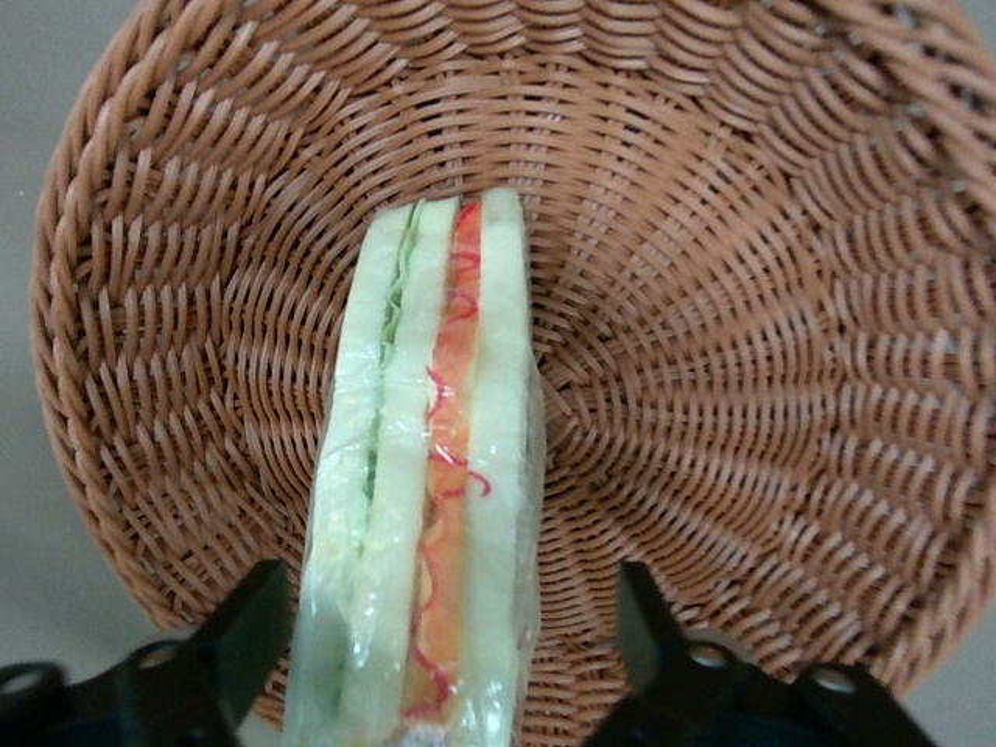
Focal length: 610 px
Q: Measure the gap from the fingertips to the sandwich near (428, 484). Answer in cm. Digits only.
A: 3.7
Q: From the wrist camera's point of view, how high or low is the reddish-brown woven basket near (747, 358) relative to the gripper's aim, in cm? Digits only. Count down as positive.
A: -5.3
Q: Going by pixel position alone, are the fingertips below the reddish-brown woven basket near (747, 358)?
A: yes
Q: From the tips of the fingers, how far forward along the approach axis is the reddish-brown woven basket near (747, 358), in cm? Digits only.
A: 4.4
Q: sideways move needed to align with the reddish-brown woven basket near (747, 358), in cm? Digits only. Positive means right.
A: 9.3
